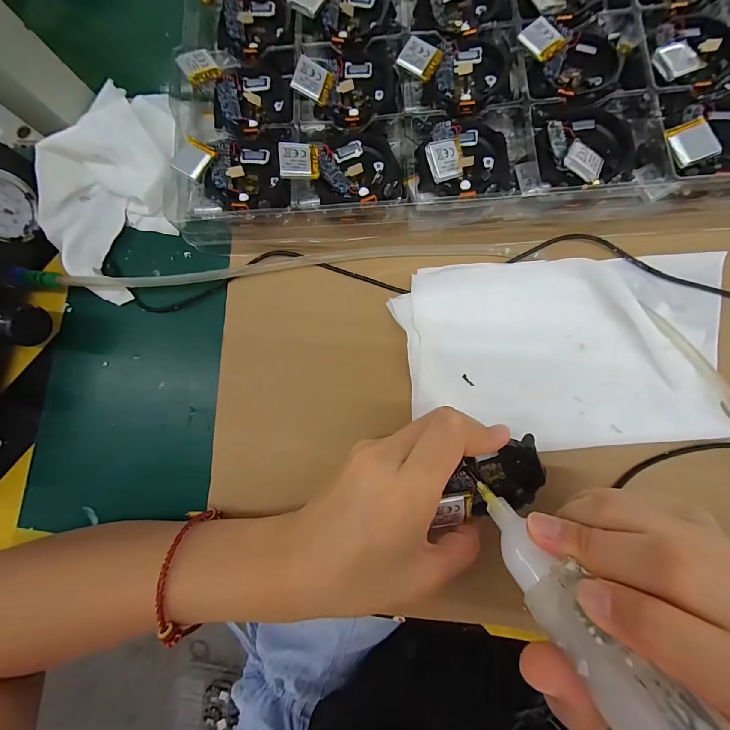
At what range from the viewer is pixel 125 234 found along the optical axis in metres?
0.25

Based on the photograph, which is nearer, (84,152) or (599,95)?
(599,95)

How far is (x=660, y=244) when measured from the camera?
232 millimetres

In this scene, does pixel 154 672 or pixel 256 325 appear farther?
pixel 154 672

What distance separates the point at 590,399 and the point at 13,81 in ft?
1.35

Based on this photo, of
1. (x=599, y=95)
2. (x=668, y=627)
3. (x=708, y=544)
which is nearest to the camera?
(x=668, y=627)

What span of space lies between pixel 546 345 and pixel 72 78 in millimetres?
382

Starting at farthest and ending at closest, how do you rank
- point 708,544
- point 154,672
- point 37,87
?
point 154,672 → point 37,87 → point 708,544

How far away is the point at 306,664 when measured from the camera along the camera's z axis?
31.2 centimetres

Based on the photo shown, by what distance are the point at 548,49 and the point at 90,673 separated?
58.51 inches

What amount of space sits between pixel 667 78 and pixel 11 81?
1.315 feet

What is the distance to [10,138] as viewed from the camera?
28.0cm

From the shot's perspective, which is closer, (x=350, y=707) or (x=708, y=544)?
(x=708, y=544)

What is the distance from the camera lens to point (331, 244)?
0.776 feet

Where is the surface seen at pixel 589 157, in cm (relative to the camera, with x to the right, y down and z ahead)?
(12.7, -11.7, 18.7)

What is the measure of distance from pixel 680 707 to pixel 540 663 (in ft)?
0.12

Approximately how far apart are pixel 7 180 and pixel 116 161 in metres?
0.07

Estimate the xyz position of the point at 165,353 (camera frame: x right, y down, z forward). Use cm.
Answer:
(-14.1, -0.9, 24.3)

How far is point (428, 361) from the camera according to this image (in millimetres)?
211

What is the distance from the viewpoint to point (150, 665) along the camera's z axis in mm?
1026

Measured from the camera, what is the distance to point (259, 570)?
16.9 cm

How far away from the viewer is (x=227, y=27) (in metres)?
0.23

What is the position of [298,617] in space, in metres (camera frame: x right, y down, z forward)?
(-0.029, 0.111, 0.153)
